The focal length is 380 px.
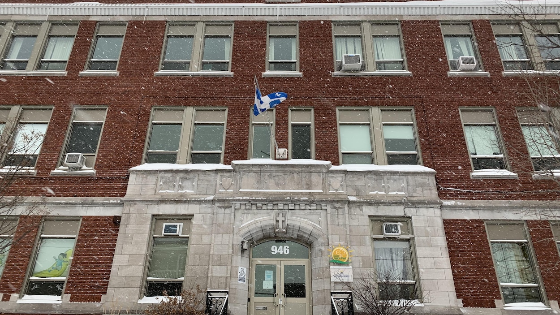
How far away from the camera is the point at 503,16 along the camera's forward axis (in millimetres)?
13805

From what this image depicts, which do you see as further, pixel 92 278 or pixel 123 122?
pixel 123 122

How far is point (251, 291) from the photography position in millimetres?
10430

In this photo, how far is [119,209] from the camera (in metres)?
11.3

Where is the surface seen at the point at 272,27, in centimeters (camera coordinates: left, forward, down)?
(28, 1439, -494)

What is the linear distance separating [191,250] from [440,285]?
6.75m

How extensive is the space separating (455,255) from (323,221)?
3775mm

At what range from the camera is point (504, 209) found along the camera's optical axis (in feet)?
36.1

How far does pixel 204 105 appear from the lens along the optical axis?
12.9m

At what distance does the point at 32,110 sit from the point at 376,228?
1200cm

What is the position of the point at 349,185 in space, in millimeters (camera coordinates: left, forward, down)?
(-2050, 11250, 836)

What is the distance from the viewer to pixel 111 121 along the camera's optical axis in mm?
12570

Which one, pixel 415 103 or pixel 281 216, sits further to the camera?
pixel 415 103

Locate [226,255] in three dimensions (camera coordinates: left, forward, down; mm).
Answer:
(1472, 10359, 2675)

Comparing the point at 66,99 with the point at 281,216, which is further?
the point at 66,99

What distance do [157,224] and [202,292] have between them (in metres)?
2.52

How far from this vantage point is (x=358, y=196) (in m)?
11.1

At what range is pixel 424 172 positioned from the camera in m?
11.3

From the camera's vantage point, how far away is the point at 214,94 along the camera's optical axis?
13000mm

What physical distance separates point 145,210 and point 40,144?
4439 mm

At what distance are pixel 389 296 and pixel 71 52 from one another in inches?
530
